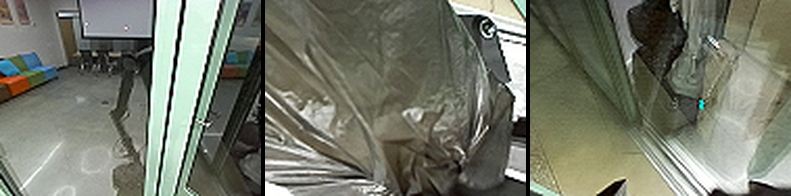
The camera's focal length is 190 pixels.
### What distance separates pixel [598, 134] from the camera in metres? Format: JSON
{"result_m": 1.34}

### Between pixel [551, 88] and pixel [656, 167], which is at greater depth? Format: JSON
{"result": "pixel [551, 88]"}

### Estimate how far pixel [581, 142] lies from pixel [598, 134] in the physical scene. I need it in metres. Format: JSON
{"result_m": 0.13}

